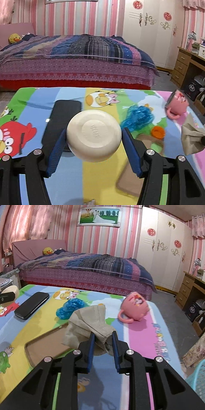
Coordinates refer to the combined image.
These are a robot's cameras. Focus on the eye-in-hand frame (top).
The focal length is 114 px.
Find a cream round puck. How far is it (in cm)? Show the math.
Pixel: (93, 135)
Edge pixels: (66, 135), (121, 135)
Size in pixels = 121 - 66 = 55 px
Physical size ≈ 5.4 cm
Depth = focal length · physical size / size in pixels = 114 · 5.4 / 55 = 11.2 cm
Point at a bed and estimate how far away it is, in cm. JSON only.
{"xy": [66, 58], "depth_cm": 94.5}
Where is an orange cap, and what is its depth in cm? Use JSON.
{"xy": [158, 132], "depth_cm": 25.6}
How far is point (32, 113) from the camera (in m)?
0.294
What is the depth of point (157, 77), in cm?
194.9
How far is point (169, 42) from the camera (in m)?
1.914
